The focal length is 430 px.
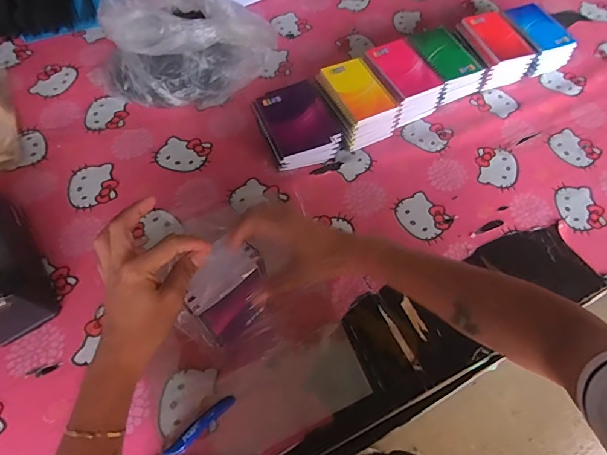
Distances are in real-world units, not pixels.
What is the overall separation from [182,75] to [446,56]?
0.470 metres

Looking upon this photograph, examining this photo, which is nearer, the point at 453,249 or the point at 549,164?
the point at 453,249

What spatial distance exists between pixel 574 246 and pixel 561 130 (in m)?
0.243

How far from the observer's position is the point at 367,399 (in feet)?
1.794

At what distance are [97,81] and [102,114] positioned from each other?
74mm

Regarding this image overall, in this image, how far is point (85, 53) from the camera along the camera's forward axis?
84.9 centimetres

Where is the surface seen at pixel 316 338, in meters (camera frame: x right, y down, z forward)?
(0.018, 0.144, 0.578)

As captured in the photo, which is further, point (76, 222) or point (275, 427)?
point (76, 222)

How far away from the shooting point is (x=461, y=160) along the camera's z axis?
71.5cm

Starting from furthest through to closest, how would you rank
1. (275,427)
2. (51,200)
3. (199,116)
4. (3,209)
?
(199,116) > (51,200) > (3,209) > (275,427)

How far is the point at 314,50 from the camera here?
2.819ft

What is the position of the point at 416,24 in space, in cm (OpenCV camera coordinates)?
(24.5, -44.0, 88.5)

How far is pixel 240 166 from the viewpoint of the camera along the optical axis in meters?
0.715

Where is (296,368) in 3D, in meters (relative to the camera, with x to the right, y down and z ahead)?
(-0.008, 0.178, 0.564)

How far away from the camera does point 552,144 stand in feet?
2.424

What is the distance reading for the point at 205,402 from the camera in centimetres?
54.8

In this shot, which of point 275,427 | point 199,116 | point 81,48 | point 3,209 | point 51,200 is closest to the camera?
point 275,427

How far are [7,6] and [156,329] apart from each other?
0.847 m

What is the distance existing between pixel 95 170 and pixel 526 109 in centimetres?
77.1

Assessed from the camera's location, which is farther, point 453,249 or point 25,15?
point 25,15

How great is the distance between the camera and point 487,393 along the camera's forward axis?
1401 mm

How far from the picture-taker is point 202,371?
56.5 cm

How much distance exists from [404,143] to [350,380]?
0.405m
